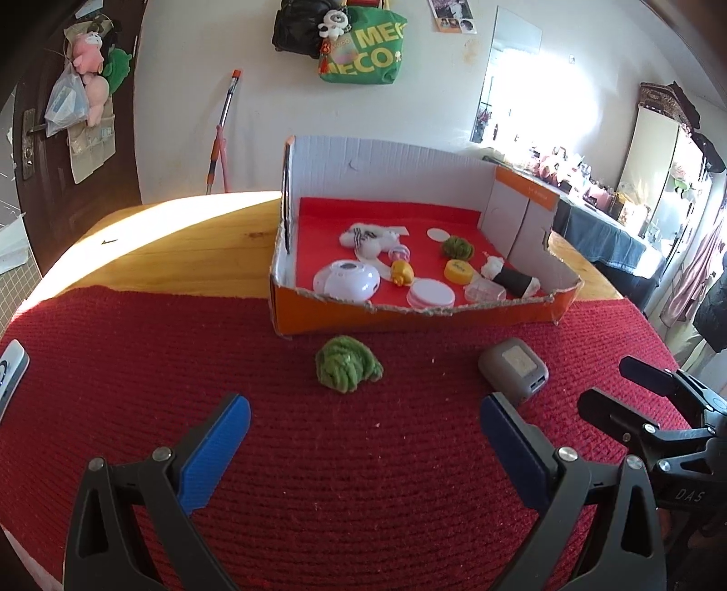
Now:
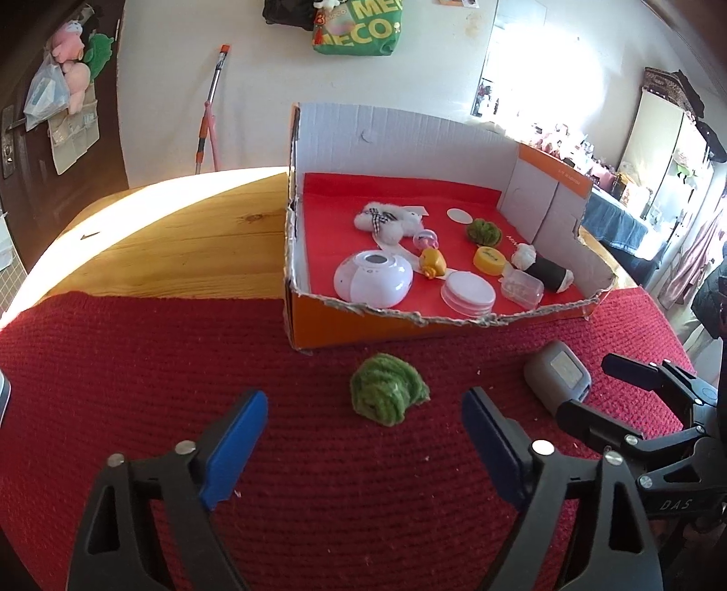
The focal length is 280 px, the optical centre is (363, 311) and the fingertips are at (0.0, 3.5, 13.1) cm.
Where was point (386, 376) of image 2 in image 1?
[342, 350]
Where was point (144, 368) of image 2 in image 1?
[156, 345]
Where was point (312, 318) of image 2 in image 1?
[289, 306]
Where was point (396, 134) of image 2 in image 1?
[381, 162]
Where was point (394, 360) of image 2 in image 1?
[351, 340]
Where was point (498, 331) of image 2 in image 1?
[457, 329]
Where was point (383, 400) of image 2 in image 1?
[338, 368]
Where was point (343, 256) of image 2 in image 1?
[326, 267]
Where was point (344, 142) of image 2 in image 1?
[334, 170]
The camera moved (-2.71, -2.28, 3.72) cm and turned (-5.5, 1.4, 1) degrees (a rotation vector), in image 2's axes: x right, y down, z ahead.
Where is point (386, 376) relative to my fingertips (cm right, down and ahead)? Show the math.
In image 1: (342, 350)
Lens distortion: small
With the camera's turn undone = (342, 350) rotated by (5.5, -1.4, -1) degrees = (336, 323)
Parallax in y = 323 - 376 = -53 px
Pixels from centre = 323 - 311 = 12 px
Depth = (focal length · move down - pixels from centre · move ahead) / parallax = (280 · (-2.28) - 12 · 3.72) / (-53) = (-638.4 - 44.64) / (-53) = -683.04 / (-53) = 12.9 cm
Right of the camera = (x - centre x) · depth / focal length = (386 - 363) · 12.9 / 280 = 1.1 cm
Down from the camera = (y - centre y) · depth / focal length = (376 - 311) · 12.9 / 280 = 3.0 cm
Offset = (right, down, depth) - fingertips = (1.1, 3.0, 12.9) - (0.0, 3.5, 13.1) = (1.1, -0.5, -0.2) cm
Between the fingers? yes
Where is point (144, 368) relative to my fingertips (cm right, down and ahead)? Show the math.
In image 1: (156, 345)
Lens distortion: too large to triangulate
Depth ≈ 13.4 cm
Right of the camera ≈ -13.8 cm
Down from the camera ≈ 3.6 cm
Offset = (right, down, depth) - fingertips = (-13.8, 3.6, 13.4) - (0.0, 3.5, 13.1) = (-13.8, 0.1, 0.3) cm
Between the fingers? no
